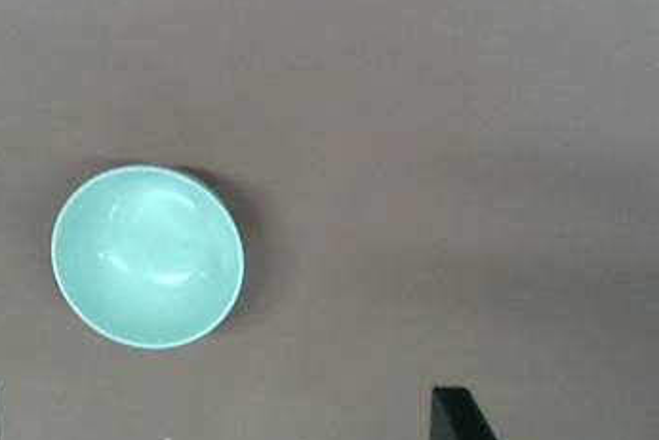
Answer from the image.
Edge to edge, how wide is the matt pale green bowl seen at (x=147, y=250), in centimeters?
13.5 centimeters
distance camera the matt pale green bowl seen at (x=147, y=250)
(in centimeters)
55.8 centimeters
